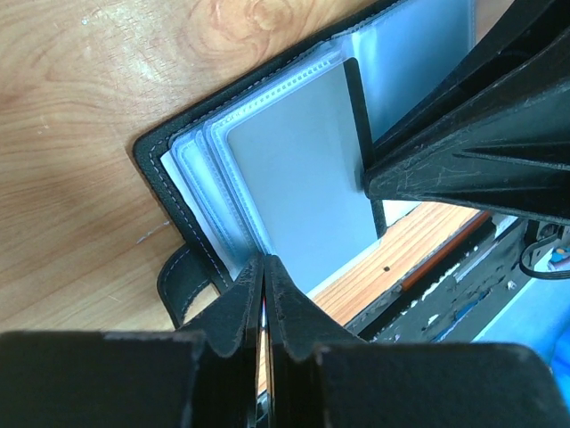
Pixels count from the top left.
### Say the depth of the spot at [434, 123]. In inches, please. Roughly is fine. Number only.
6

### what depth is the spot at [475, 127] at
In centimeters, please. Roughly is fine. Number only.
13

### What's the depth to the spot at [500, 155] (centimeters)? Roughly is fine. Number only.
14

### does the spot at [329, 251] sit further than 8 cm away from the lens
Yes.

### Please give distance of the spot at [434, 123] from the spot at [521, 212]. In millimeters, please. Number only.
49

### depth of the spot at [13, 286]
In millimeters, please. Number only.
106

